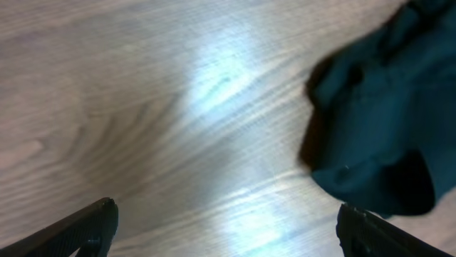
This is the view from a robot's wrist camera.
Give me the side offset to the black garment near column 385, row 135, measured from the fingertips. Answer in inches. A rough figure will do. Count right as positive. +7
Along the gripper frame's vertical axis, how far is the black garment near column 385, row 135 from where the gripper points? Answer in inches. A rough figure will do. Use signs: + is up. -2
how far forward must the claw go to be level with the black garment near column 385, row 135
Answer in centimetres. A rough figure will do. 16
